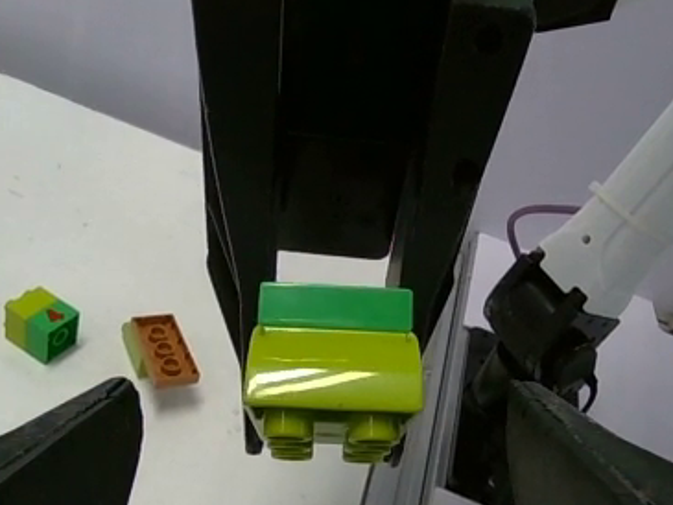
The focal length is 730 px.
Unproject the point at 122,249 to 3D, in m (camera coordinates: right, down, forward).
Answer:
(-0.186, -0.002, 0.634)

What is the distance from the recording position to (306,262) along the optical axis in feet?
2.31

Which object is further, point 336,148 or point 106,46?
point 106,46

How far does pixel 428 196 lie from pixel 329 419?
3.06 inches

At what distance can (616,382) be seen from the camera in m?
0.70

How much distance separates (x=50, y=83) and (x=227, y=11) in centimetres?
78.2

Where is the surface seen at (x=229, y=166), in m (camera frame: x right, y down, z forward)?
(-0.027, -0.021, 0.187)

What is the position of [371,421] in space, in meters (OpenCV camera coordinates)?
(0.006, 0.031, 0.130)

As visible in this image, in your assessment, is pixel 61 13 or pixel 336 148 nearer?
pixel 336 148

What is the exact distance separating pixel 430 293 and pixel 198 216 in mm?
544

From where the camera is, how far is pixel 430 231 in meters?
0.19

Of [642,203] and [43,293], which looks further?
[43,293]

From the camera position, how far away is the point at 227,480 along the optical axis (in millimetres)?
478

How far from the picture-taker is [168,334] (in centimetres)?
52.9

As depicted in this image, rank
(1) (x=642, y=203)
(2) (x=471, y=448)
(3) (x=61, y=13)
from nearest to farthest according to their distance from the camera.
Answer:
(1) (x=642, y=203) → (2) (x=471, y=448) → (3) (x=61, y=13)

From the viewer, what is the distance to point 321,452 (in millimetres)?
522

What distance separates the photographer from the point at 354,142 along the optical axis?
0.21m

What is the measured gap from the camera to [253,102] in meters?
0.18

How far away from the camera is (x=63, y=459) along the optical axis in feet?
0.36

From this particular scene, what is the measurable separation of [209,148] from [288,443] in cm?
9.9

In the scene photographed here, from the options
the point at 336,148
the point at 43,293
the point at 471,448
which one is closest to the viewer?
the point at 336,148

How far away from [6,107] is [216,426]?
44.7 centimetres

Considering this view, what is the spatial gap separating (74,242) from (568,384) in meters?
0.42
